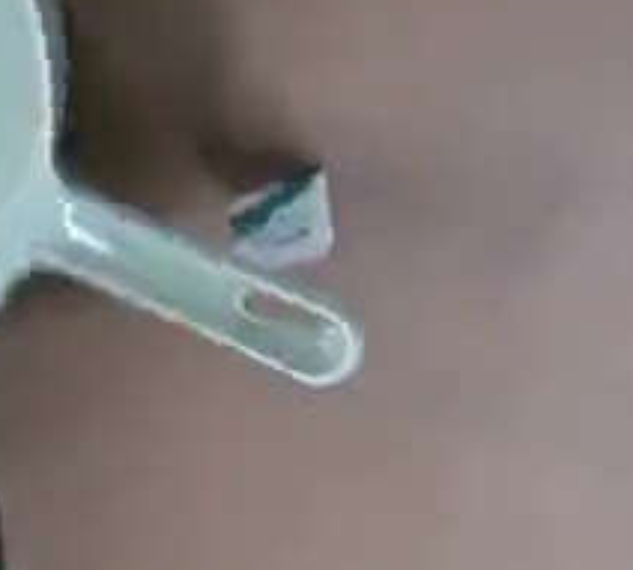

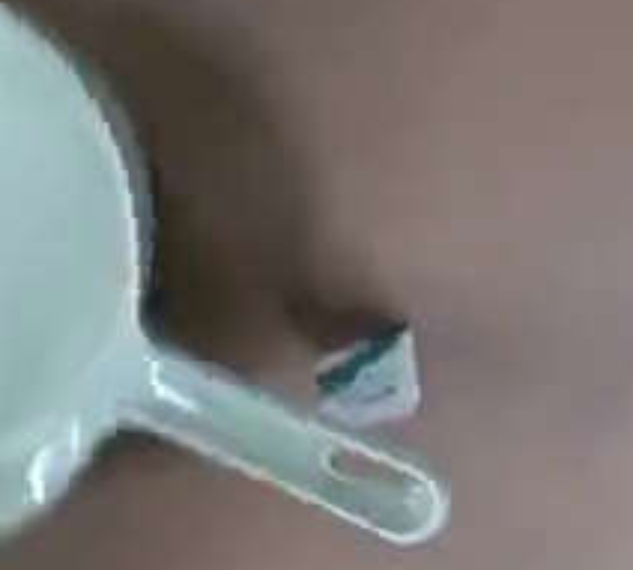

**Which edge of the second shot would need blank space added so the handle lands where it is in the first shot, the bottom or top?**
bottom

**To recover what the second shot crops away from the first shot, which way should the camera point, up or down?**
down

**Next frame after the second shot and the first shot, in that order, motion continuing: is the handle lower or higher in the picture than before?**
higher

